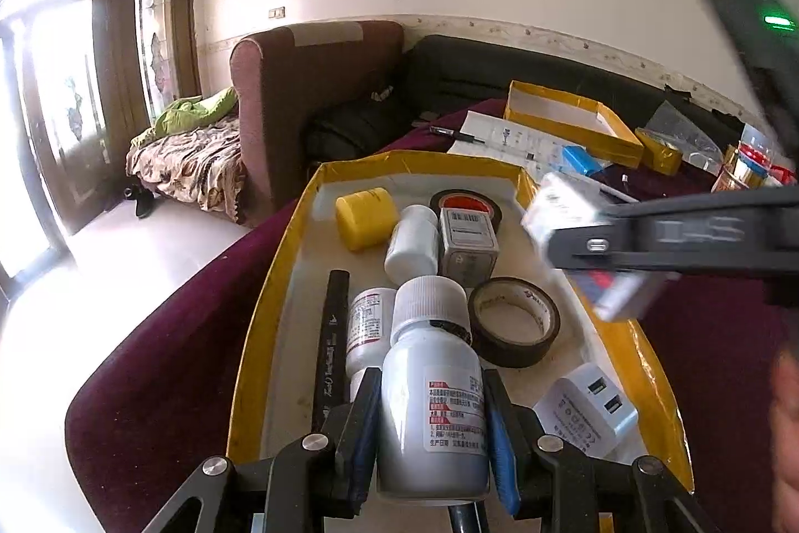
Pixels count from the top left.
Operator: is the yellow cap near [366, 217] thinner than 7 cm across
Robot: yep
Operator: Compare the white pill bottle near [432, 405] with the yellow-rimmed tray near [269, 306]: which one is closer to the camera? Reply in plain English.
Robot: I'd say the white pill bottle.
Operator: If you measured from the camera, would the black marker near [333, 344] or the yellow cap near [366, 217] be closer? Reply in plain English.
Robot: Going with the black marker.
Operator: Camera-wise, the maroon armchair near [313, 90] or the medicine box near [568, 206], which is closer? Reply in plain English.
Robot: The medicine box sits closer.
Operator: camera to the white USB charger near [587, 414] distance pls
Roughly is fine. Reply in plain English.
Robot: 12 cm, roughly.
